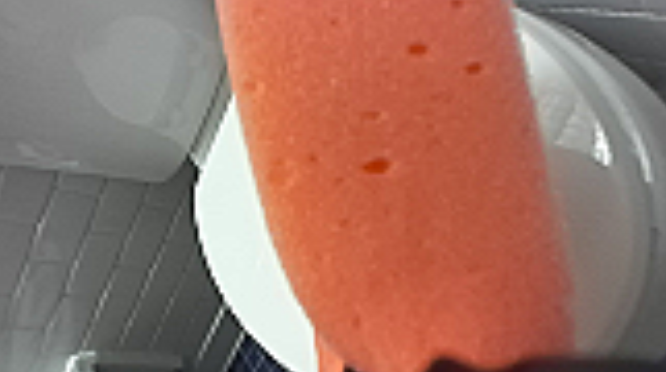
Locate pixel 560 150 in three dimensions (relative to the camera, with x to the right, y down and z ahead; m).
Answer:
(0.124, -0.019, 0.198)

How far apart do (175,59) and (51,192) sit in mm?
374

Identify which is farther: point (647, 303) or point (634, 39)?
point (634, 39)

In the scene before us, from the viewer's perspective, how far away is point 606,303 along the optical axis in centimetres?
17.2

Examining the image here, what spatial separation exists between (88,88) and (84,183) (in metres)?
0.287

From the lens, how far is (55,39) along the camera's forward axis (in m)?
0.440

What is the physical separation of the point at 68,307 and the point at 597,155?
958mm

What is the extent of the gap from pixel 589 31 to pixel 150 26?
52.7 cm

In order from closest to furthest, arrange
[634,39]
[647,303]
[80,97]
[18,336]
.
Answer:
1. [647,303]
2. [634,39]
3. [80,97]
4. [18,336]

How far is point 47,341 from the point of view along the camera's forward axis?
2.530 ft

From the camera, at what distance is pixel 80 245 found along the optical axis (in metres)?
0.730

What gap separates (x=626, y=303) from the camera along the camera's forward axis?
171 mm

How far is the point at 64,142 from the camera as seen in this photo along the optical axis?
504 mm

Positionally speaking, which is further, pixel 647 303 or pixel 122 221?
pixel 122 221

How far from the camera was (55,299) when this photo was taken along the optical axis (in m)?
0.744

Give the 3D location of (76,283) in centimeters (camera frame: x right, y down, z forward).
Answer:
(-54.5, 20.7, 75.6)

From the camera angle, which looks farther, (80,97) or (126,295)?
(126,295)

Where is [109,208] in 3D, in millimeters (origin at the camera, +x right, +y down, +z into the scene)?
(-459, 47, 735)

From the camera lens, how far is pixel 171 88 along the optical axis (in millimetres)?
546

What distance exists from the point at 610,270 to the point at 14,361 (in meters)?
1.046

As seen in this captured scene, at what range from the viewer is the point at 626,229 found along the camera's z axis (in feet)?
0.565

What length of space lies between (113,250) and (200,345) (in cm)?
42.4

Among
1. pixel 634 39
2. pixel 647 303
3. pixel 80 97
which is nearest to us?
pixel 647 303
